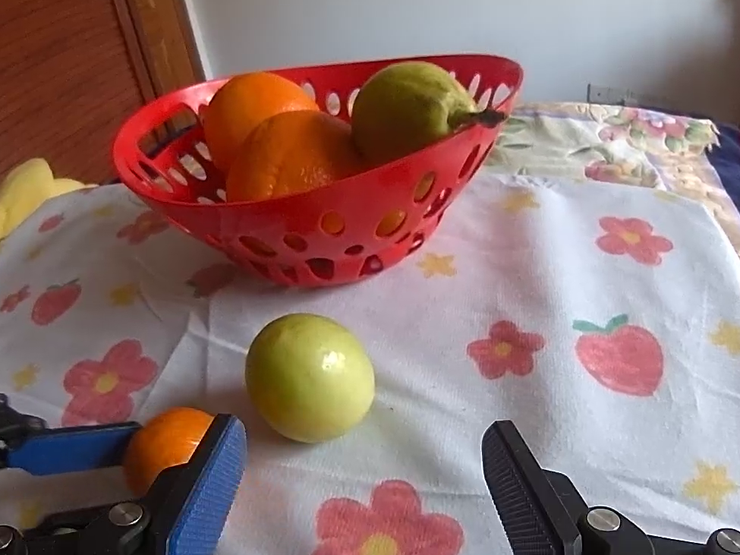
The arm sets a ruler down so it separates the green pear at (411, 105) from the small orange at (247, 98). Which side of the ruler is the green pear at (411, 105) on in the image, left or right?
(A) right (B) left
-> (A)
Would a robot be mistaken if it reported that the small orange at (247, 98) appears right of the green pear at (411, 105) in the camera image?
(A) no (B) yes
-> (B)
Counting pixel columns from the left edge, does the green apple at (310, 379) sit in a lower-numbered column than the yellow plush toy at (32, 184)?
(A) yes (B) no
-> (B)
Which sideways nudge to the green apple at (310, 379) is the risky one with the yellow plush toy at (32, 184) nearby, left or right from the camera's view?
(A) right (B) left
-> (B)
